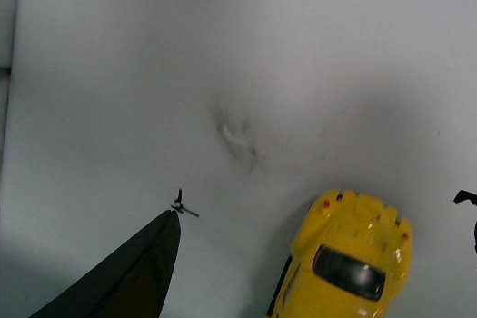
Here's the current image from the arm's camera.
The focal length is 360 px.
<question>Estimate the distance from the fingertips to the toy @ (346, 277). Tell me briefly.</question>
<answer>That's about 3.7 centimeters.</answer>
